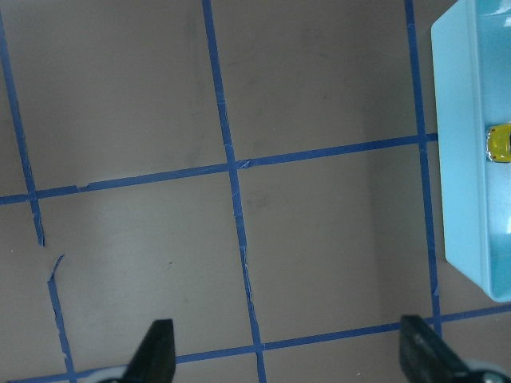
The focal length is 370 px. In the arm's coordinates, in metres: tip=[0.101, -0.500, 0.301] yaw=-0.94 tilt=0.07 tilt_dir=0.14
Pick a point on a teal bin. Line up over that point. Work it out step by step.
Teal bin: pixel (457, 159)
Spot straight below the gripper: (260, 224)
Gap right in the picture: about 0.220 m
Gap up in the picture: about 0.074 m
Picture right, in the arm's axes = (cos(yaw), sin(yaw)) = (cos(-0.94), sin(-0.94)) = (0.590, -0.808)
Picture up, in the arm's axes = (-sin(yaw), cos(yaw)) = (0.808, 0.590)
Move = gap right * picture right + gap up * picture up = 0.220 * (0.590, -0.808) + 0.074 * (0.808, 0.590) = (0.190, -0.134) m
Goal = tip + move = (0.101, -0.500) + (0.190, -0.134) = (0.291, -0.634) m
Distance to move = sqrt(0.190^2 + (-0.134)^2) = 0.232 m
Lined up before the move (within 0.02 m)? 0.232 >= 0.02, so no
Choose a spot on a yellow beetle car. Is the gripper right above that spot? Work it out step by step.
Yellow beetle car: pixel (500, 144)
Spot straight below the gripper: (260, 224)
Gap right in the picture: about 0.283 m
Gap up in the picture: about 0.093 m
Picture right, in the arm's axes = (cos(yaw), sin(yaw)) = (cos(-0.94), sin(-0.94)) = (0.590, -0.808)
Picture up, in the arm's axes = (-sin(yaw), cos(yaw)) = (0.808, 0.590)
Move = gap right * picture right + gap up * picture up = 0.283 * (0.590, -0.808) + 0.093 * (0.808, 0.590) = (0.242, -0.174) m
Goal = tip + move = (0.101, -0.500) + (0.242, -0.174) = (0.343, -0.674) m
Distance to move = sqrt(0.242^2 + (-0.174)^2) = 0.298 m
Lined up (within 0.02 m)? 0.298 >= 0.02, so no
